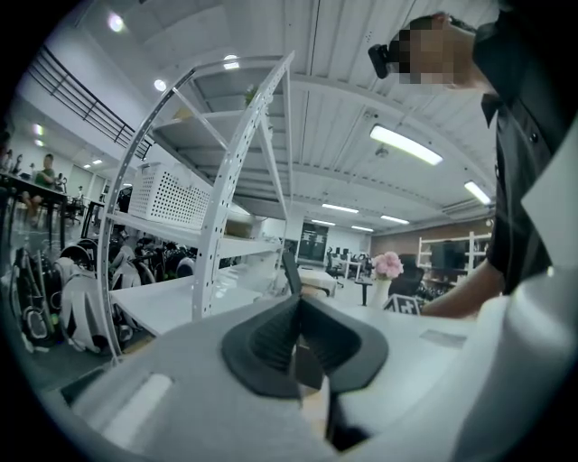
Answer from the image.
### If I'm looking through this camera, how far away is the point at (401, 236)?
Approximately 4363 mm

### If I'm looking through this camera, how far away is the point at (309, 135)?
Approximately 2099 mm

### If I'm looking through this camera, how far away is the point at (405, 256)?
Approximately 1310 mm

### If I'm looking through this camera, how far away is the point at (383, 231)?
Approximately 4688 mm

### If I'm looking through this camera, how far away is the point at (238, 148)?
Approximately 289 mm

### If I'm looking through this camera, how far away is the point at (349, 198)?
Approximately 4157 mm

